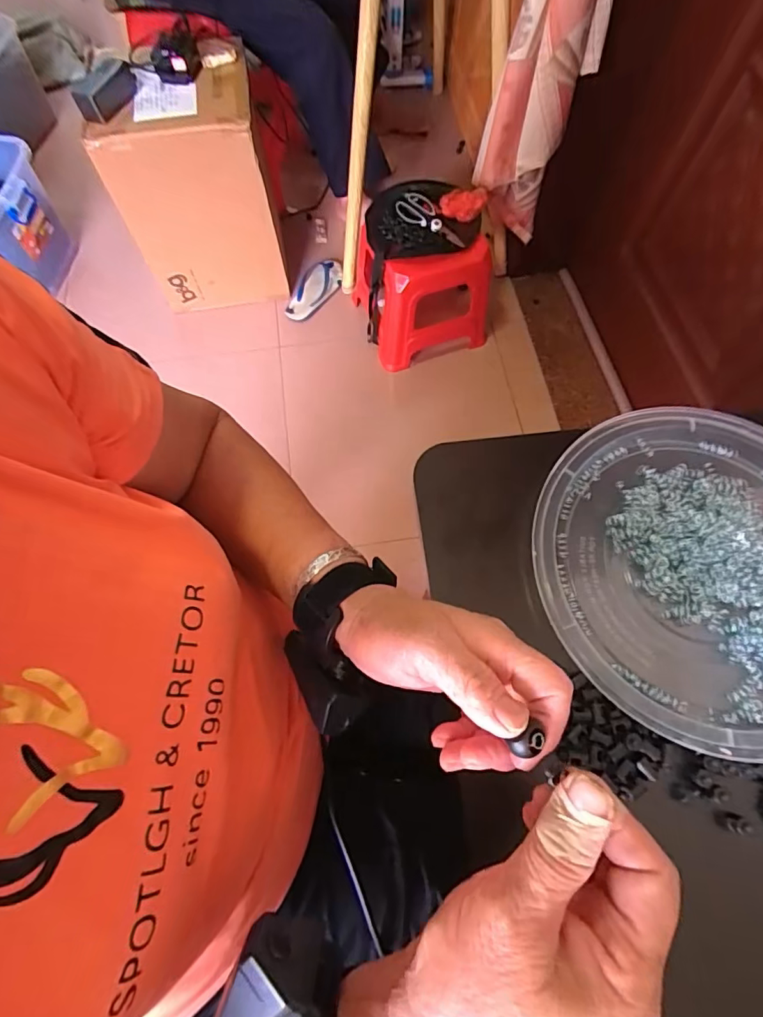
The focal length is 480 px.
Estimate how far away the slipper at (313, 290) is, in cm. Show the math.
Opposite edges: (339, 262), (285, 316)
Actual size across the line of sight ~ 22.3 cm
Size in pixels = sqrt((339 - 285)**2 + (316 - 262)**2) = 76 px
Distance = focal length * actual size / size in pixels = 480 * 22.3 / 76 = 140.8 cm
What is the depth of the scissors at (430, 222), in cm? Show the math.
Opposite edges: (395, 209), (464, 243)
Actual size across the line of sight ~ 17.9 cm
Size in pixels = sqrt((464 - 395)**2 + (243 - 209)**2) = 77 px
Distance = focal length * actual size / size in pixels = 480 * 17.9 / 77 = 111.6 cm
